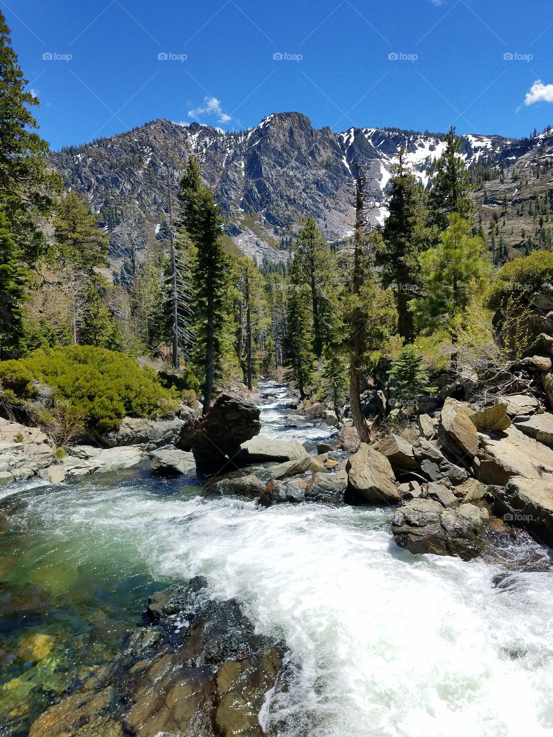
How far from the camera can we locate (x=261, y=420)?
90.3 ft

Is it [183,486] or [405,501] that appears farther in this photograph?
[183,486]

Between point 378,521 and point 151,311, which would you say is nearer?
point 378,521

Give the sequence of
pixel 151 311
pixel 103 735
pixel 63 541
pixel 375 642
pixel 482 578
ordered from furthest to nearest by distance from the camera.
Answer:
1. pixel 151 311
2. pixel 63 541
3. pixel 482 578
4. pixel 375 642
5. pixel 103 735

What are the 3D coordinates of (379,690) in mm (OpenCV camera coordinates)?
(1278, 3998, 4609)

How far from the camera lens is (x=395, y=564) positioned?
7.13 metres

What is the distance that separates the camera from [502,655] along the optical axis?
4895 millimetres

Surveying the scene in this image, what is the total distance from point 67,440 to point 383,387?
54.2 feet

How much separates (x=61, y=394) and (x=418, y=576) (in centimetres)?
1704

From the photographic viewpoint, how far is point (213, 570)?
295 inches

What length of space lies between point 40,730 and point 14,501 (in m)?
8.82

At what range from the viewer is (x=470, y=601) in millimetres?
5852

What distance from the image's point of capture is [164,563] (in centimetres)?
793

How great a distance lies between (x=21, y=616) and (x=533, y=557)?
9.09 m

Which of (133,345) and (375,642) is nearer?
(375,642)

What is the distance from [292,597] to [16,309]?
19.8 metres

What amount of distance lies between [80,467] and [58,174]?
14.7 m

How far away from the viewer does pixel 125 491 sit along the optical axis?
501 inches

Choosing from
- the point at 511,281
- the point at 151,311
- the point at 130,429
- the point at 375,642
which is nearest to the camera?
the point at 375,642

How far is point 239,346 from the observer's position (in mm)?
43344

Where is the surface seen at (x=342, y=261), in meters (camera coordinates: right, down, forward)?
(2.86, -4.63, 16.08)

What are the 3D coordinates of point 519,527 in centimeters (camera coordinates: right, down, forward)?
(510, 335, 780)

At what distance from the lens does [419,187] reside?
24.2 metres
